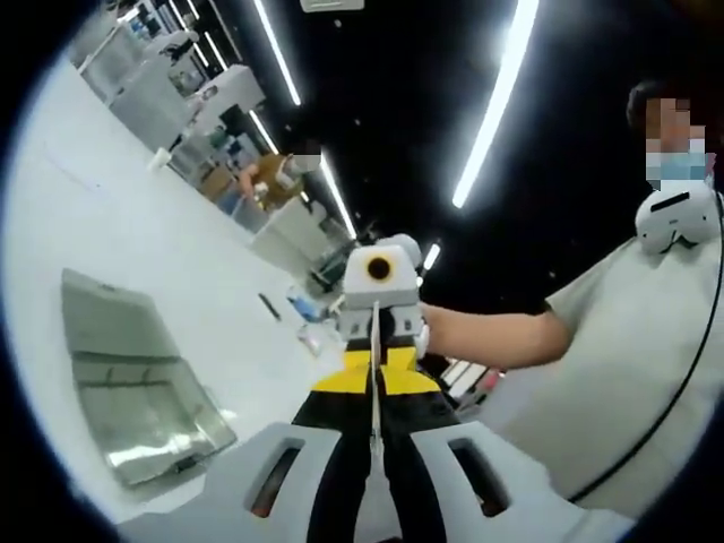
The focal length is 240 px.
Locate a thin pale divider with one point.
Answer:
(375, 420)

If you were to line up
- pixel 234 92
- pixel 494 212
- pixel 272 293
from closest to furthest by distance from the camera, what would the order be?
pixel 272 293, pixel 494 212, pixel 234 92

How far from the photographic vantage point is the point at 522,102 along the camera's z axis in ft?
4.963

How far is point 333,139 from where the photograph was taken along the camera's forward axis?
14.050 feet

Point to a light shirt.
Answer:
[634, 372]

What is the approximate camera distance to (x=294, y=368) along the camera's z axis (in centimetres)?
55.5

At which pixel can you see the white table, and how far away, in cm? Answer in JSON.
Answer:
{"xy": [169, 260], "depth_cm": 38.0}

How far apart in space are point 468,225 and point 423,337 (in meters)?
3.678

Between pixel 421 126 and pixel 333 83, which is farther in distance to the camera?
pixel 333 83

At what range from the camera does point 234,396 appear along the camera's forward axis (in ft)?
0.938

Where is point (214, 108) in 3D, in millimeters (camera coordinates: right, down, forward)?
(-2902, -2845, 2997)

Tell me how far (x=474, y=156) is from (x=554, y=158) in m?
0.877

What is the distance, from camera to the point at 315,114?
3943mm

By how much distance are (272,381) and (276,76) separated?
5.259 meters

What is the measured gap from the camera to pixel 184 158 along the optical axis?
196.3 cm

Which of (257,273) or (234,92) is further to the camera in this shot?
(234,92)

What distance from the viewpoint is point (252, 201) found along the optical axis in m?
1.448

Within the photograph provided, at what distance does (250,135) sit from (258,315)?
4.883 meters

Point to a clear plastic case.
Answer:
(123, 386)

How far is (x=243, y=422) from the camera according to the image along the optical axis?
0.829 feet

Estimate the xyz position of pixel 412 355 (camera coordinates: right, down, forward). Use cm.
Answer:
(3.0, 6.9, 16.8)
